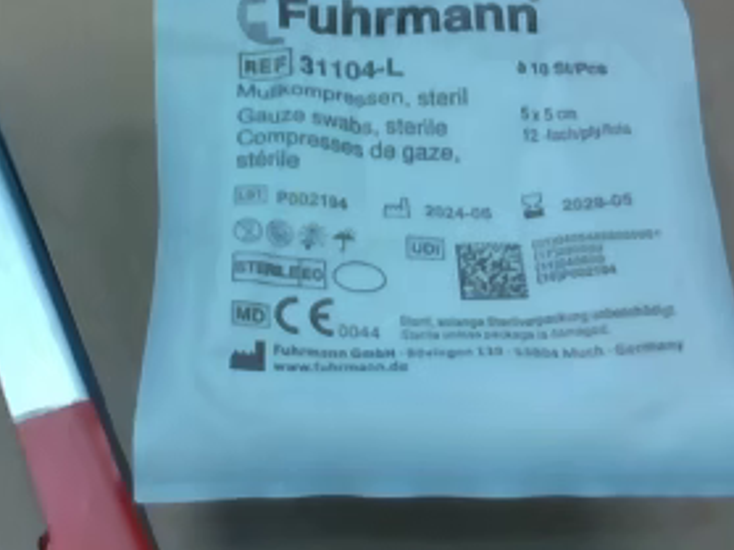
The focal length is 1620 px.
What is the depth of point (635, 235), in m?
0.198
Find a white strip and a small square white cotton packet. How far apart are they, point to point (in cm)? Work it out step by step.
White strip: pixel (27, 343), depth ≈ 23.0 cm
Small square white cotton packet: pixel (443, 277), depth ≈ 19.8 cm
Gap across the image ≈ 5.5 cm
Depth gap = 23.0 - 19.8 = 3.2 cm
Straight-line distance = √(gap across the image² + depth gap²) = √(5.5² + 3.2²) = 6.4 cm
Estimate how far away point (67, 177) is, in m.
0.245
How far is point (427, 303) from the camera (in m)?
0.196
